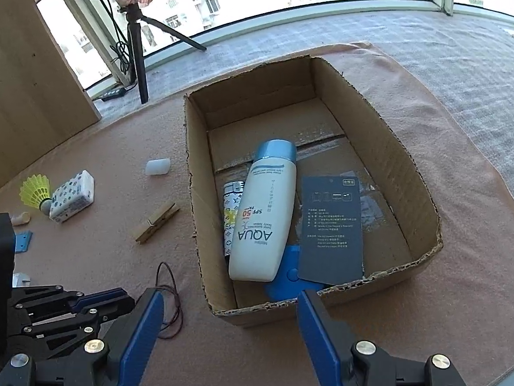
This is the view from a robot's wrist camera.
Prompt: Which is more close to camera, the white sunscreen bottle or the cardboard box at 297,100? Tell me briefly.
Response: The white sunscreen bottle, I think.

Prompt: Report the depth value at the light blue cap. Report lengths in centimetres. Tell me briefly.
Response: About 25.2 cm from the camera.

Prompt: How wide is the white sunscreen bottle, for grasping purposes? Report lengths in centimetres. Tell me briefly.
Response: Around 4.3 cm across.

